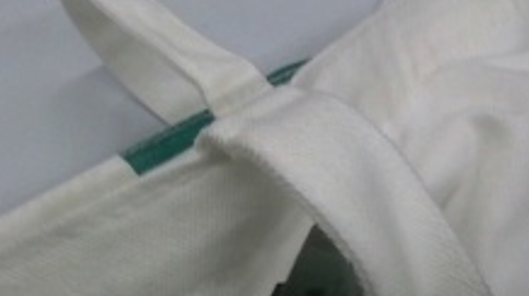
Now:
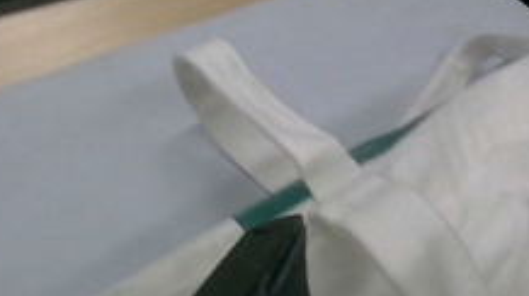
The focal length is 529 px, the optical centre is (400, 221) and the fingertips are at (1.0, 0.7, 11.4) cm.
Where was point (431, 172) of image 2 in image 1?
[363, 90]
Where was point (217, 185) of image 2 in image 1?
[125, 133]
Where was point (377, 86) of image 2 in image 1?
[312, 20]
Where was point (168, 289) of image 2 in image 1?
[26, 237]
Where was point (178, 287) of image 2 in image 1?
[40, 234]
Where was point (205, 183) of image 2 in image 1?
[111, 131]
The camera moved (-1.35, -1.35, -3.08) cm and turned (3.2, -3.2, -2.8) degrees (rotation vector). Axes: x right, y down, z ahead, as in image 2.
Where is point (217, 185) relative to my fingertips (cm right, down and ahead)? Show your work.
Match in image 1: (125, 133)
Lens distortion: small
Corrected for the turn = (125, 133) rotated by (-3.2, 3.2, 2.8) degrees = (167, 153)
Shift in x = 167 - 217 = -50 px
Pixels from centre = 167 - 400 = -233 px
Depth = (focal length × move right - pixels from centre × move ahead) / shift = (529 × (-1.35) - (-233) × (-3.08)) / (-50) = (-714.15 - 717.64) / (-50) = -1431.79 / (-50) = 28.6 cm
Right of the camera = (x - centre x) × depth / focal length = (217 - 400) × 28.6 / 529 = -9.9 cm
Down from the camera = (y - centre y) × depth / focal length = (185 - 221) × 28.6 / 529 = -1.9 cm
From the fingertips = (right, down, depth) - fingertips = (-9.9, -1.9, 28.6) - (1.0, 0.7, 11.4) = (-10.9, -2.6, 17.2) cm
Between the fingers? no
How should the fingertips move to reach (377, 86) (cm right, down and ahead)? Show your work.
Match in image 1: (312, 20)
Lens distortion: small
Corrected for the turn = (312, 20) rotated by (-3.2, 3.2, 2.8) degrees = (352, 51)
Shift in y = 51 - 86 = -35 px
Pixels from centre = 51 - 221 = -170 px
Depth = (focal length × move down - pixels from centre × move ahead) / shift = (529 × (-1.35) - (-170) × (-3.08)) / (-35) = (-714.15 - 523.6) / (-35) = -1237.75 / (-35) = 35.4 cm
Right of the camera = (x - centre x) × depth / focal length = (377 - 400) × 35.4 / 529 = -1.5 cm
Down from the camera = (y - centre y) × depth / focal length = (86 - 221) × 35.4 / 529 = -9.0 cm
From the fingertips = (right, down, depth) - fingertips = (-1.5, -9.0, 35.4) - (1.0, 0.7, 11.4) = (-2.5, -9.7, 24.0) cm
Between the fingers? no
